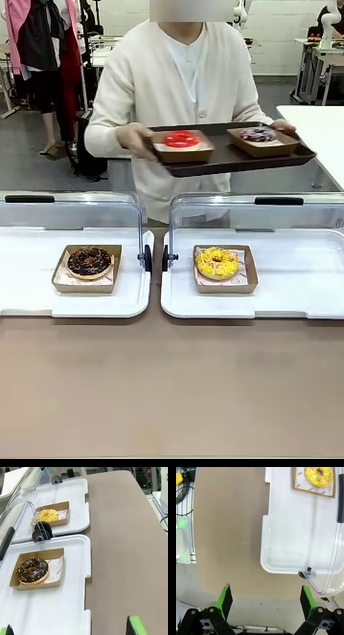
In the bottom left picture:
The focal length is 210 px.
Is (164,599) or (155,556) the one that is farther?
(155,556)

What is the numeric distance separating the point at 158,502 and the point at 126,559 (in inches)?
24.70

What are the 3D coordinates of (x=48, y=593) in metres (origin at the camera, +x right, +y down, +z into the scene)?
(-0.090, 0.107, 0.509)

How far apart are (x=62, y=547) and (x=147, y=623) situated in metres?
0.341

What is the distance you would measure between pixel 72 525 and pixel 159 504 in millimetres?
557

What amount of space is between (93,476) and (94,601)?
0.784m

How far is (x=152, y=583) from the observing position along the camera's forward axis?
1.607 feet

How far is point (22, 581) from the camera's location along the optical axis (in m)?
0.519

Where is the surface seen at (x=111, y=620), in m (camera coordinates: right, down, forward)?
(0.063, 0.150, 0.433)

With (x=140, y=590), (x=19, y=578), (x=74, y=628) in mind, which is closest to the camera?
(x=74, y=628)

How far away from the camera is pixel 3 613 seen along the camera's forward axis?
1.573 ft

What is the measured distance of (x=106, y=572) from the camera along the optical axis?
0.543 m

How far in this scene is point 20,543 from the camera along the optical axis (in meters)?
0.681

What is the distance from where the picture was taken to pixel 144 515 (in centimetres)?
71.4

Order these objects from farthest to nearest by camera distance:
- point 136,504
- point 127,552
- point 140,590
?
point 136,504, point 127,552, point 140,590

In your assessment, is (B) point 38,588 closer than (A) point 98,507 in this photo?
Yes

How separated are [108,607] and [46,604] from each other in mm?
149

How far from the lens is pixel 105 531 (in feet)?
2.228

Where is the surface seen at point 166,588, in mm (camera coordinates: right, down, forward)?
(202, 87, 472)

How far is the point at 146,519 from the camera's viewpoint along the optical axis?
694mm

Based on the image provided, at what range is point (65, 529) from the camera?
26.67 inches

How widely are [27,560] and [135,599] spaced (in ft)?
1.039
